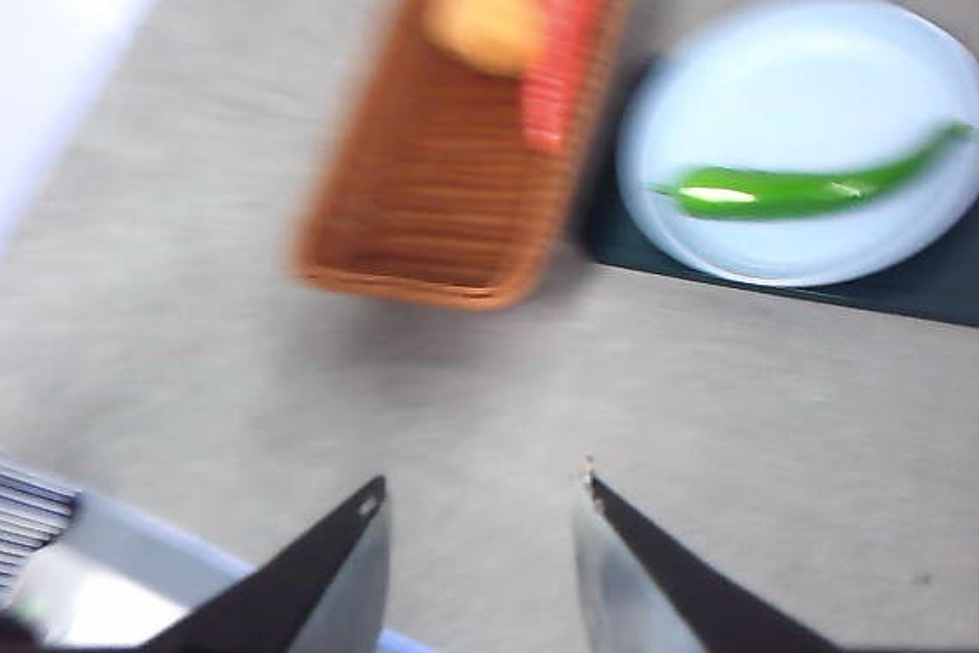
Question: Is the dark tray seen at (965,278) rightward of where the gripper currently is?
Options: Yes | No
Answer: Yes

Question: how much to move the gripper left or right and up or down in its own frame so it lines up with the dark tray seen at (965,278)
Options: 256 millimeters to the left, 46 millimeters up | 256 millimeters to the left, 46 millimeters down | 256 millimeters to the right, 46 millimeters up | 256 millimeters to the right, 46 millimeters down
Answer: 256 millimeters to the right, 46 millimeters down

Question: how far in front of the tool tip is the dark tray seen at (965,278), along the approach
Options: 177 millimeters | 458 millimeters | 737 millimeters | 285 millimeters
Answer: 285 millimeters

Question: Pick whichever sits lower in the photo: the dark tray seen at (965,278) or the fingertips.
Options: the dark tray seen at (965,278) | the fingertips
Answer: the fingertips

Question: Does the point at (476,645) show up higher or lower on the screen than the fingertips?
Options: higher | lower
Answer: lower

